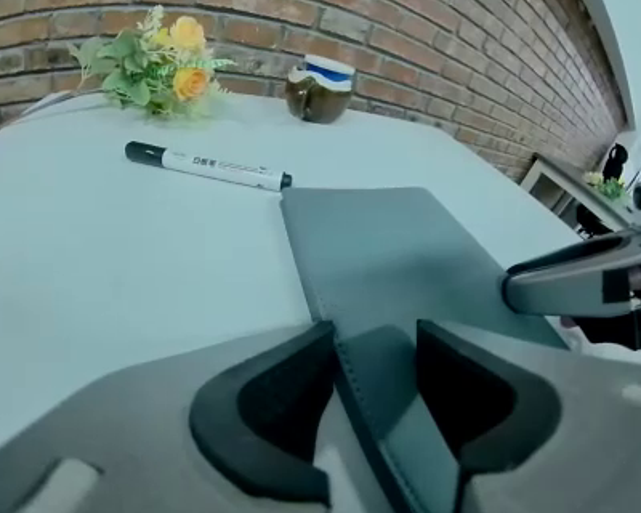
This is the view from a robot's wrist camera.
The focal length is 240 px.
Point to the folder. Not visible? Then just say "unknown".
385,247
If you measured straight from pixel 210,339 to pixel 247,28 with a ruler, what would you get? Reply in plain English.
That's roughly 0.521m.
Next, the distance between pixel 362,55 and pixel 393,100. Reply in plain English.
They're about 0.149m apart.
